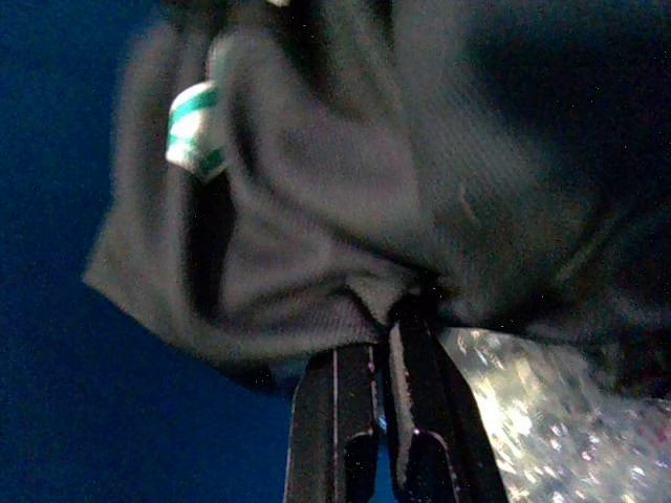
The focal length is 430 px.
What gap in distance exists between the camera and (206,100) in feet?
0.358

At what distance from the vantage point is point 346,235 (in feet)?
0.289

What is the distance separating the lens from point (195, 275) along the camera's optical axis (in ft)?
0.348

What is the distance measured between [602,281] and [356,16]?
0.070 m

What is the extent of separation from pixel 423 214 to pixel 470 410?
0.113ft

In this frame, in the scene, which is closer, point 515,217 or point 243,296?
point 515,217

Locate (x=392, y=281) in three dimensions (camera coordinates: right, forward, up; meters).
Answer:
(0.012, 0.088, -0.008)

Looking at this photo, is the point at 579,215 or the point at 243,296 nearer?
the point at 579,215

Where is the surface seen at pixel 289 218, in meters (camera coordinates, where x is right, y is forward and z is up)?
(-0.010, 0.096, 0.006)

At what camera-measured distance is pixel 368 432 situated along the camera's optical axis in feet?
0.221

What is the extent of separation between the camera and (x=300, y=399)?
0.248 feet

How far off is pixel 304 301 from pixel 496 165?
0.051 meters

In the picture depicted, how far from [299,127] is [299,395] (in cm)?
5.7

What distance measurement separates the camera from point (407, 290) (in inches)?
3.45

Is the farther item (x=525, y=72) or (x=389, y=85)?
(x=389, y=85)

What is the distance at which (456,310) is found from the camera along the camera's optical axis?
0.092m

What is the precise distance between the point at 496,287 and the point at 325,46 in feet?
0.205

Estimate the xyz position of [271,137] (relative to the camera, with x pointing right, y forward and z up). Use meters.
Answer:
(-0.015, 0.098, 0.025)

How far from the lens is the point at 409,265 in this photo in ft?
0.288

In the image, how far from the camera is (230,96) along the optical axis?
10.5 centimetres

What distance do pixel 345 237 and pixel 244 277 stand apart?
2.8cm
